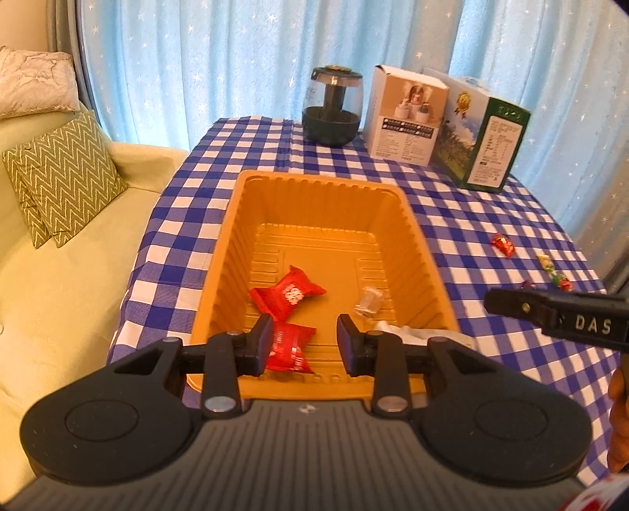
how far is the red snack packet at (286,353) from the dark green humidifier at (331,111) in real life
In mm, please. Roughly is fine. Roughly 507 millimeters in a straight line.
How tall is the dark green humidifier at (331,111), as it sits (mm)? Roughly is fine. I'd say 153 millimeters.
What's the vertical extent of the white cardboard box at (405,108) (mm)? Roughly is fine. Its top is 180 millimeters up.
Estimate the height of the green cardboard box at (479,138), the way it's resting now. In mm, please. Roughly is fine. It's 196 millimeters tall.
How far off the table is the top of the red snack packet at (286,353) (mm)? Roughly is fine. It reaches 33 millimeters.
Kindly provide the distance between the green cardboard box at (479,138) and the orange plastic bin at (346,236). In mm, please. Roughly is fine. roughly 338 millimeters
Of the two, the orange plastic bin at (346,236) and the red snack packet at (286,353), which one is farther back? The orange plastic bin is the farther one.
